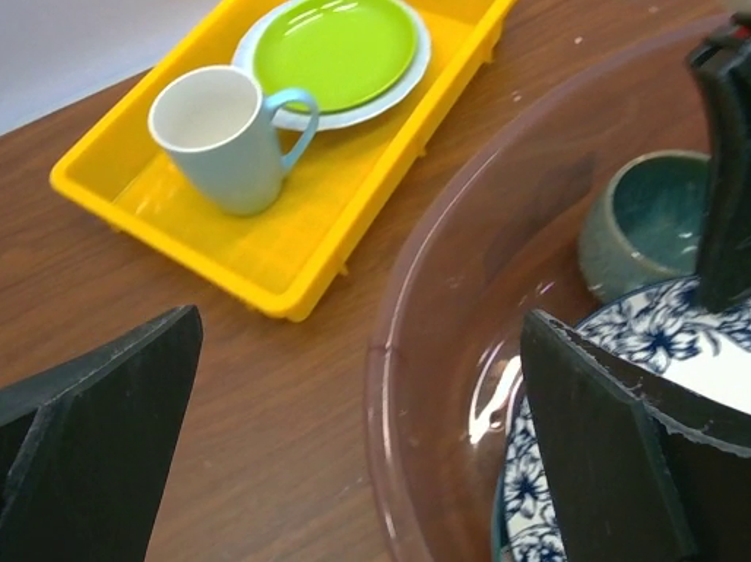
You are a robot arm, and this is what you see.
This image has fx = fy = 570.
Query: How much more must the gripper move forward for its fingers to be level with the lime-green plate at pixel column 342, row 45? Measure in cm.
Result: 39.1cm along the approach axis.
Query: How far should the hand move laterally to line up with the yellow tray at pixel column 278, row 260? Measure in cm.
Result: For the yellow tray at pixel column 278, row 260: 7.9cm left.
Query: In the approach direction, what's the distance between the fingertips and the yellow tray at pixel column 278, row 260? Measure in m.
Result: 0.204m in the pointing direction.
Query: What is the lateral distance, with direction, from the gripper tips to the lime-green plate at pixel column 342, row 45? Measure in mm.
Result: From here, 32mm left.
